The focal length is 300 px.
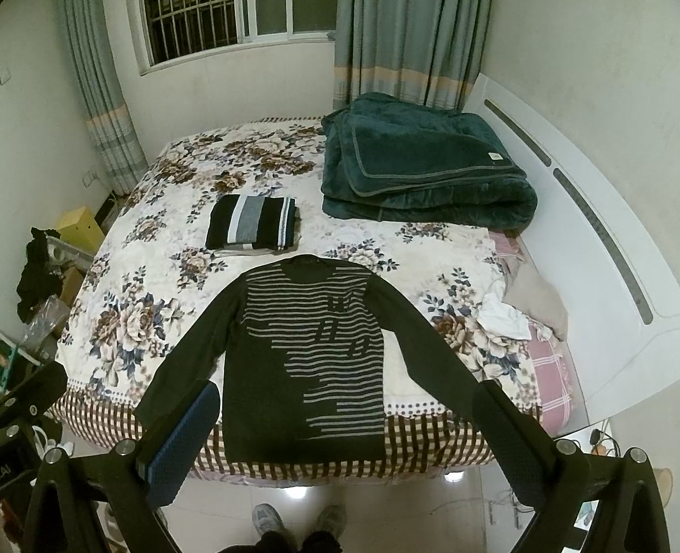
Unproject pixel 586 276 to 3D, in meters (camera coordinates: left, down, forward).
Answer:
(-0.872, -0.017, 0.810)

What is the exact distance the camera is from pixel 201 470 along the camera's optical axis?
2.076ft

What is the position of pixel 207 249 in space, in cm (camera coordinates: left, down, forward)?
(48.5, -10.4, 103.5)

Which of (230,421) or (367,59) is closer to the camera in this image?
(230,421)

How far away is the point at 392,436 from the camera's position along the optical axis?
67.4 centimetres

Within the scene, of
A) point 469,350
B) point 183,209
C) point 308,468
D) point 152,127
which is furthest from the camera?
point 152,127

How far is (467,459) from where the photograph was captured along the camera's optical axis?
0.673 metres

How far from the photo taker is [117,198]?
6.768 ft

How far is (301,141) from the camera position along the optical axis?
1.495 m

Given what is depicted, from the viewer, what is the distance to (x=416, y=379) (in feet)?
2.518

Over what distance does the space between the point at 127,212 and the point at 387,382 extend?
1441 millimetres

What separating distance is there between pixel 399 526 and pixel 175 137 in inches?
107.33

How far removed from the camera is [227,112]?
1810 mm

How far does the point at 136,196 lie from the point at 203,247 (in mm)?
730

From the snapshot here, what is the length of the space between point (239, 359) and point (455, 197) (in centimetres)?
91.4

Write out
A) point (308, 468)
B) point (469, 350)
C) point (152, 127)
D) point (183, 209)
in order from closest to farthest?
point (308, 468) → point (469, 350) → point (183, 209) → point (152, 127)

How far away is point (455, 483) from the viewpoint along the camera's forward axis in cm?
95.3

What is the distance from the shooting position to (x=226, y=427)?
0.653 metres

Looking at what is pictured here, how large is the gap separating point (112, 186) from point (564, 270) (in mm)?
3106

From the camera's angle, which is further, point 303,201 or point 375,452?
point 303,201

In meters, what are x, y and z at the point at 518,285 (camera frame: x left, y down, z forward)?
(-0.641, 0.023, 0.952)

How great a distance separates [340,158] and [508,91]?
3.466 feet

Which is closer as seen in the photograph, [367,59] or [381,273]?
[381,273]
